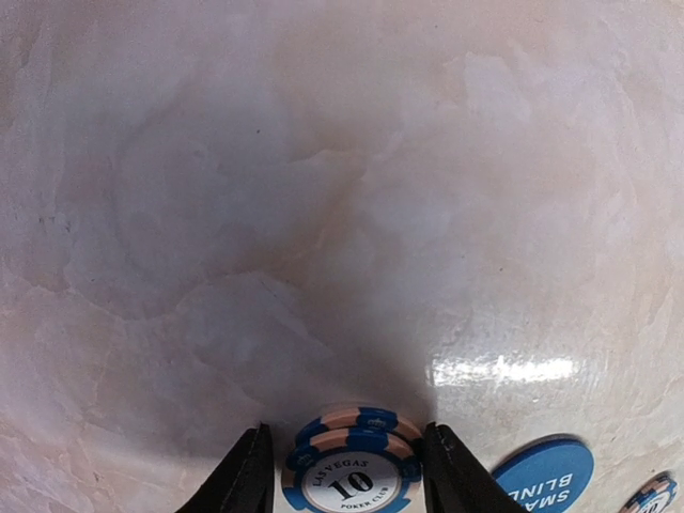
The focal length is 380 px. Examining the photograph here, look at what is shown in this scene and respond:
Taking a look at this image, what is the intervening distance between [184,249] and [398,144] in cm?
5.4

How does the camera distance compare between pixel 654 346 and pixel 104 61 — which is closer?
pixel 104 61

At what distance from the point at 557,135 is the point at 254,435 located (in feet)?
0.35

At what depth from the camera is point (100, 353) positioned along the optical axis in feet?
0.29

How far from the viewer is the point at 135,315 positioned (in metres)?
0.09

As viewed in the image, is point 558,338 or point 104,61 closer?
point 104,61

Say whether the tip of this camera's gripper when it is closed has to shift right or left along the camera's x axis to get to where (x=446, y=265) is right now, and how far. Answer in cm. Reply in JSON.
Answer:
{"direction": "right", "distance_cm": 2.3}

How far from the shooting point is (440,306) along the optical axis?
88mm

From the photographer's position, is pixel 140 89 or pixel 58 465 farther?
pixel 58 465

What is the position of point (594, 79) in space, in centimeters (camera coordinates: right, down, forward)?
(6.6, -4.7, 7.6)

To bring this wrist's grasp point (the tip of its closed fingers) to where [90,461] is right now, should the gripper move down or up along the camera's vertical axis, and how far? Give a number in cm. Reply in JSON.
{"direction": "down", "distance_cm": 2.0}

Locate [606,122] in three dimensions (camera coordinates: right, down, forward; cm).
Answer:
(7.0, -3.6, 7.9)

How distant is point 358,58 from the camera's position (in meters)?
0.07

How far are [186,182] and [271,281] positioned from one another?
0.03m

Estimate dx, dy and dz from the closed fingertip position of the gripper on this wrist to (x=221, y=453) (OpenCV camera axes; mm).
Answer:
(-37, 6, 2)

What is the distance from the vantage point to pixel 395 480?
92 mm

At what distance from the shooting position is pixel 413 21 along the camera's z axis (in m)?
0.07

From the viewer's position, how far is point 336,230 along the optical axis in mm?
83

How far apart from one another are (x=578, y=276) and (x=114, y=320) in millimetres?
123

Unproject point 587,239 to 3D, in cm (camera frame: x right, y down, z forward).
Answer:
(6.5, -0.5, 8.6)

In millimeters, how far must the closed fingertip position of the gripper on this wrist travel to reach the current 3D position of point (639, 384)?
103

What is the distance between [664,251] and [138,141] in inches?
5.91

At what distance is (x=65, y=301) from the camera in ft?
0.28

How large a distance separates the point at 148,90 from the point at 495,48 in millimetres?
81

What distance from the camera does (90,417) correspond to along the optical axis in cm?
9.3
